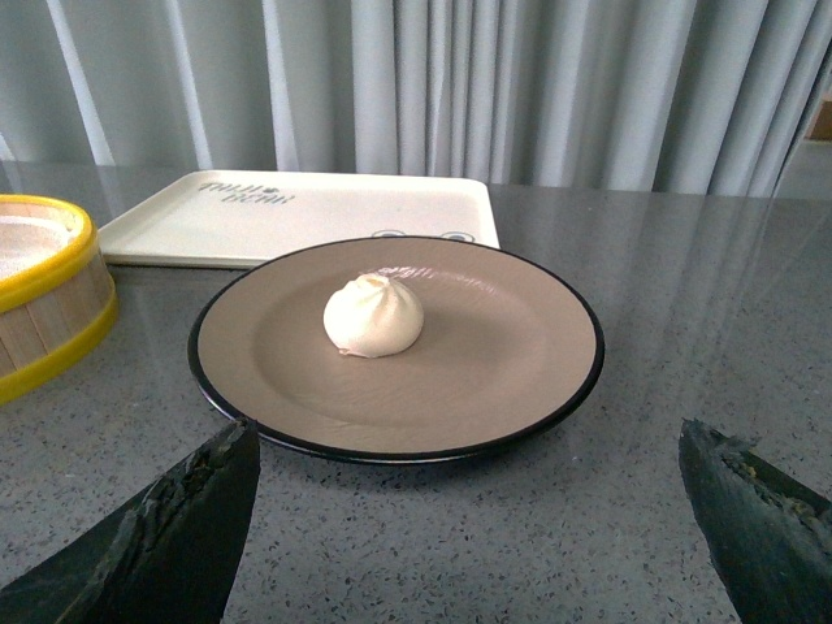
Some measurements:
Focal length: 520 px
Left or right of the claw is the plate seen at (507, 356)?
Right.
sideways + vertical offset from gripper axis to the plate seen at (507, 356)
Go 44 millimetres right and 100 millimetres down.
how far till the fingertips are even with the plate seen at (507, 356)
174 millimetres more.
